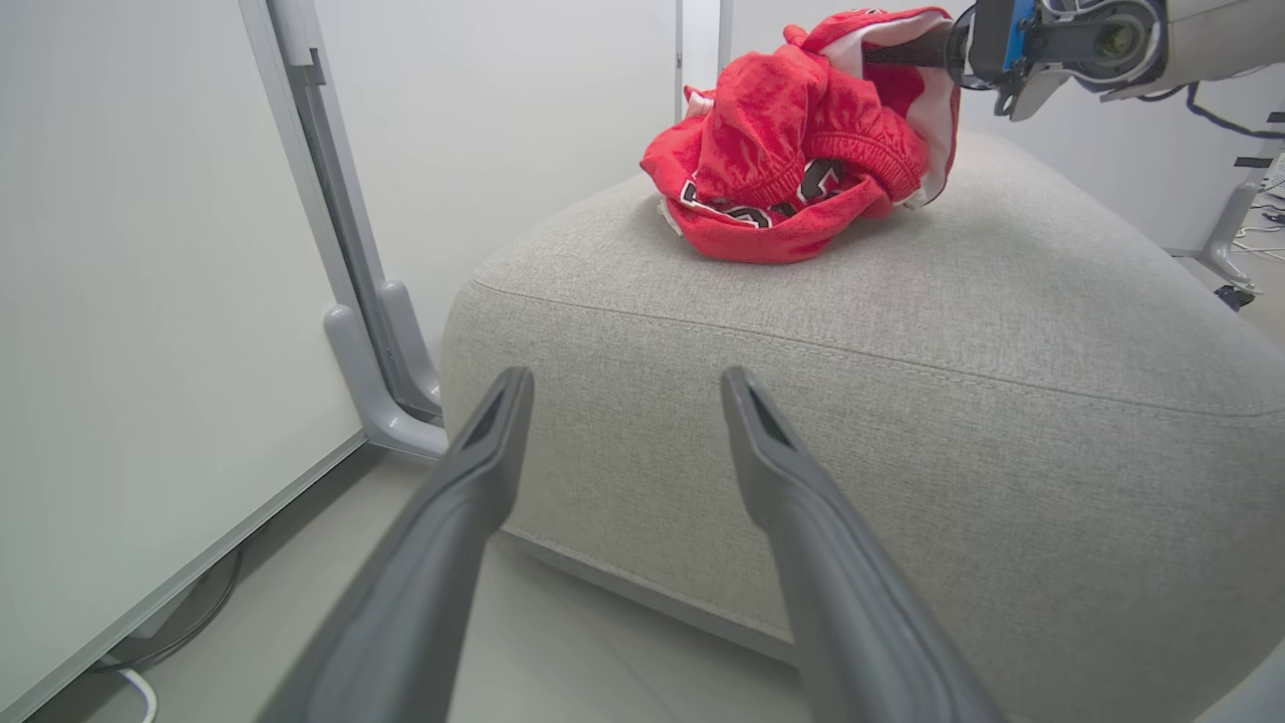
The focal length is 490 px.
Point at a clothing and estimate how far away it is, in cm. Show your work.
Position in the image: (809, 147)
Opposite edges: (776, 51), (855, 218)
Span in pixels = √((855 - 776)² + (218 - 51)²) = 185 px
True span ≈ 10.8 cm
Depth = focal length · true span / span in pixels = 490 · 10.8 / 185 = 28.6 cm
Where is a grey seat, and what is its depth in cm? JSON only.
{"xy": [1028, 393], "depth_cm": 23.3}
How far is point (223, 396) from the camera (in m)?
0.466
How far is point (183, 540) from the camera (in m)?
0.449
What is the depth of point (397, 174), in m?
0.607
